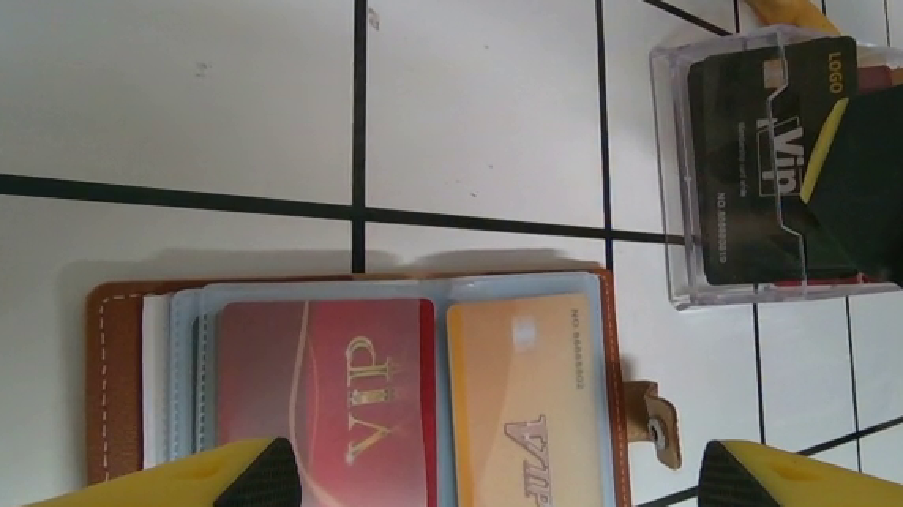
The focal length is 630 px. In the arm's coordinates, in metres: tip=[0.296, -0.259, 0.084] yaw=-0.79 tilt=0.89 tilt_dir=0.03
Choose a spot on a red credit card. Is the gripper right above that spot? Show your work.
Red credit card: at (329, 375)
Spot straight below the gripper: (318, 422)
Offset right in the image: about 0.002 m
Offset up in the image: about 0.011 m
Image right, in the arm's axes = (cos(yaw), sin(yaw)) = (cos(-0.79), sin(-0.79)) = (0.704, -0.710)
Image up, in the arm's axes = (-sin(yaw), cos(yaw)) = (0.710, 0.704)
Move = offset right * image right + offset up * image up = 0.002 * (0.704, -0.710) + 0.011 * (0.710, 0.704) = (0.009, 0.006) m
Target = tip + move = (0.296, -0.259) + (0.009, 0.006) = (0.305, -0.253) m
Distance to move = sqrt(0.009^2 + 0.006^2) = 0.011 m
Lined up (within 0.02 m)? 0.011 < 0.02, so yes
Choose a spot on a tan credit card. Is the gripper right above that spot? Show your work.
Tan credit card: at (526, 390)
Spot straight below the gripper: (318, 422)
Offset right in the image: about 0.064 m
Offset up in the image: about 0.003 m
Image right, in the arm's axes = (cos(yaw), sin(yaw)) = (cos(-0.79), sin(-0.79)) = (0.704, -0.710)
Image up, in the arm's axes = (-sin(yaw), cos(yaw)) = (0.710, 0.704)
Move = offset right * image right + offset up * image up = 0.064 * (0.704, -0.710) + 0.003 * (0.710, 0.704) = (0.047, -0.043) m
Target = tip + move = (0.296, -0.259) + (0.047, -0.043) = (0.343, -0.302) m
Distance to move = sqrt(0.047^2 + (-0.043)^2) = 0.064 m
Lined up (within 0.02 m)? 0.064 >= 0.02, so no
